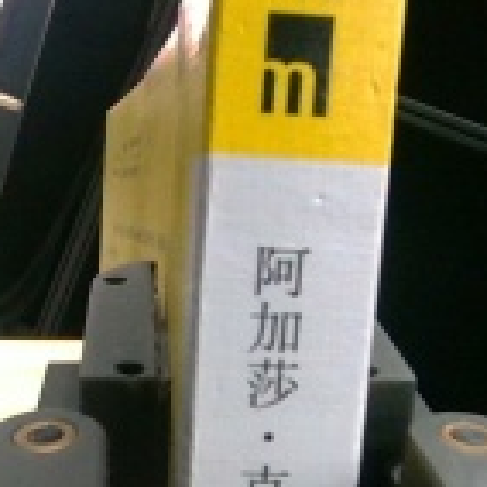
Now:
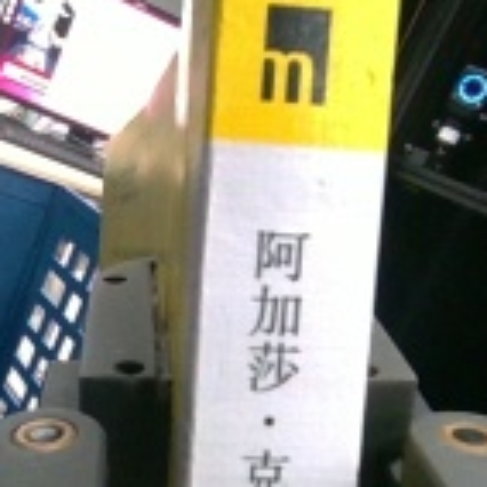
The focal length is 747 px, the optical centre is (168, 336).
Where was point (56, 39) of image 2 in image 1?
out of view
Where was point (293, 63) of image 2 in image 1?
moved
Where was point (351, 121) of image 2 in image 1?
moved
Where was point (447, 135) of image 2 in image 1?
out of view
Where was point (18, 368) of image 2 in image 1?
out of view
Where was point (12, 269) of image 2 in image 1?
out of view
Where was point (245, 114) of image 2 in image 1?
moved
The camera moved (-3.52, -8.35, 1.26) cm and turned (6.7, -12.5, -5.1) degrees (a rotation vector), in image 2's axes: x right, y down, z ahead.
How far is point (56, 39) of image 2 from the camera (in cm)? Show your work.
Match in image 1: out of view, so can't triangulate
Estimated depth ≈ 179.4 cm
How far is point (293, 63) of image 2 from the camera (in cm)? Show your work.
Match in image 1: it moved, so can't triangulate
Estimated depth ≈ 6.9 cm
